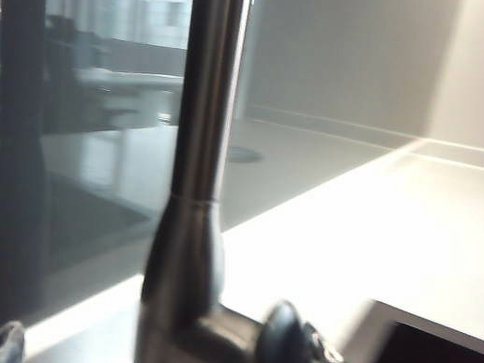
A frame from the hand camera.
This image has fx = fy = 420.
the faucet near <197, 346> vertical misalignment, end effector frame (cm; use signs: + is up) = -7.1
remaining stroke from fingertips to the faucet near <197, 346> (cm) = 5.5
